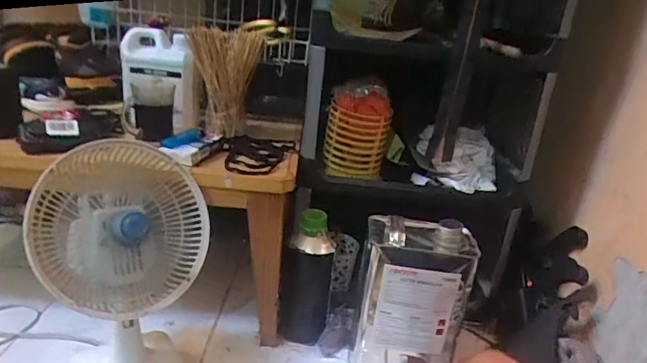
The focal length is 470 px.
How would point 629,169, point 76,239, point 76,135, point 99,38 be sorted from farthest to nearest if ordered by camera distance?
point 99,38, point 629,169, point 76,135, point 76,239

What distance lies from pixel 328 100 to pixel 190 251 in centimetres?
40.1

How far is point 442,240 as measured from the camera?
2.402 ft

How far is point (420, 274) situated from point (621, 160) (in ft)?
1.279

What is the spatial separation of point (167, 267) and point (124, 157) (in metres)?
0.161

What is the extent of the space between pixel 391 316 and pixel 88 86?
0.695 m

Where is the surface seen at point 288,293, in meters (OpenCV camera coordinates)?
(-0.059, 0.186, 0.788)

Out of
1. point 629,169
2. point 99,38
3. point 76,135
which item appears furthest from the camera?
point 99,38

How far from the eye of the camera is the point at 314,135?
2.679 ft

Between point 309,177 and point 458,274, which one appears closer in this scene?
point 458,274

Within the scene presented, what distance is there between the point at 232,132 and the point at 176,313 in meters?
0.333

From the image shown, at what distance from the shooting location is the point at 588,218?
0.816m

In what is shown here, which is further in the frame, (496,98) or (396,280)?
(496,98)

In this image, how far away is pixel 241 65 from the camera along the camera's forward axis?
746mm

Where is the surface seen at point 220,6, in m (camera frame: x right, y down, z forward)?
(-0.209, -0.356, 0.963)

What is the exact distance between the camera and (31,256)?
1.748ft

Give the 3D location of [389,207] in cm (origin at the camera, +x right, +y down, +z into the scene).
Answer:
(11.4, 4.6, 82.3)

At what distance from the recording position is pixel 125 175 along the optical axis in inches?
25.56

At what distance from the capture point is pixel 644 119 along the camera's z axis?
2.438 feet

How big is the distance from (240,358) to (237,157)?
0.323m

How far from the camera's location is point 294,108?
1033 mm

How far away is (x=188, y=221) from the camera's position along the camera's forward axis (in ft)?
2.199

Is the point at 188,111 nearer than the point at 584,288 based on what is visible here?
No
